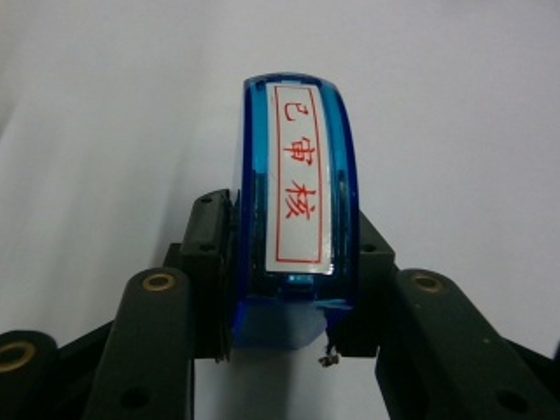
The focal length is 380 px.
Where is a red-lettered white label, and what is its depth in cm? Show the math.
Position in the image: (300, 233)
Opposite edges: (268, 178), (328, 178)
Apparent span = 328 - 268 = 60 px
Actual span ≈ 1.1 cm
Distance from the camera = focal length * actual span / apparent span = 380 * 1.1 / 60 = 7.0 cm
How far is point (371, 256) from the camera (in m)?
0.077
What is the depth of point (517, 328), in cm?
11.6
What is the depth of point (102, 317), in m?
0.108
